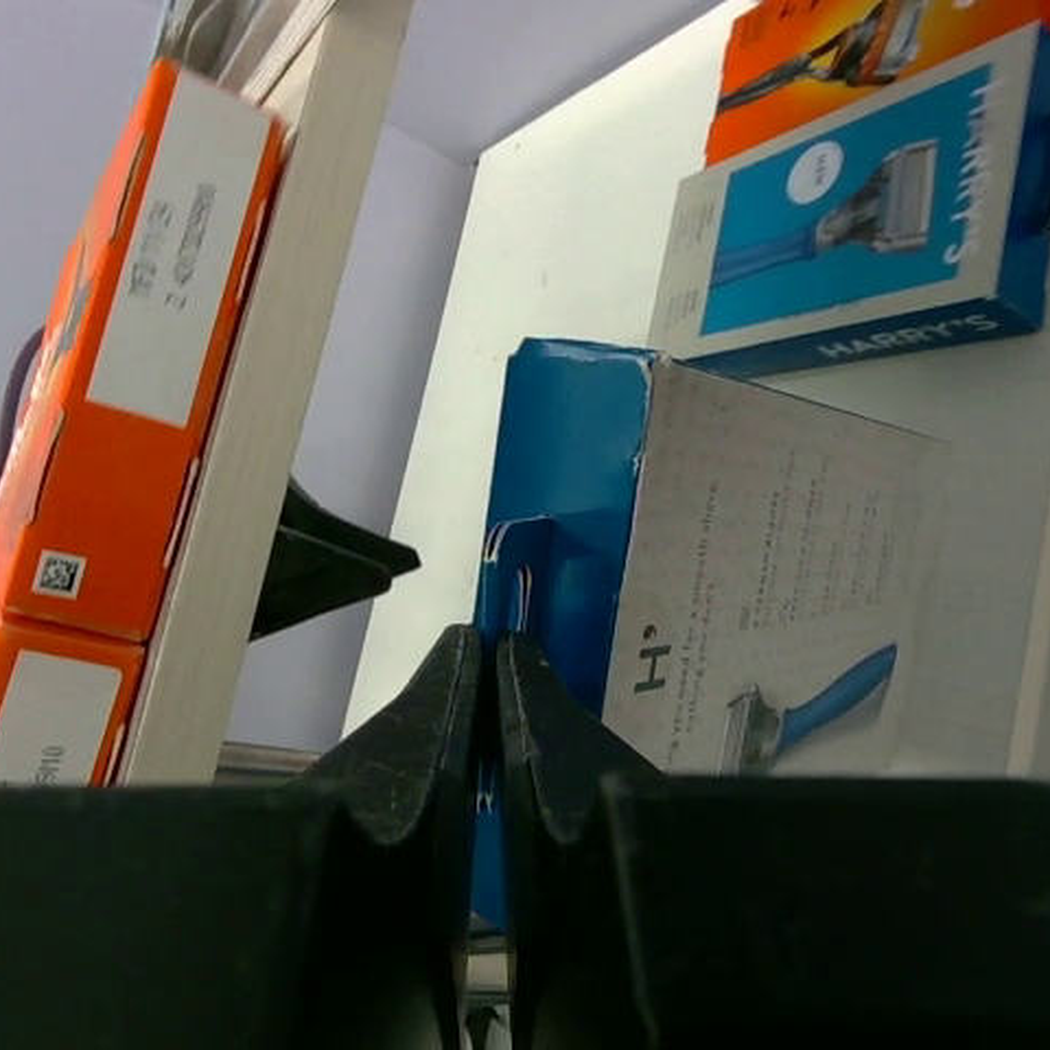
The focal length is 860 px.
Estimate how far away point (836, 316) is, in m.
0.350
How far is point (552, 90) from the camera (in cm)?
82.0
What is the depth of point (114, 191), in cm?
16.3
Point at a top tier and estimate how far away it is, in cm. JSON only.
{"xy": [278, 438], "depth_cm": 16.2}
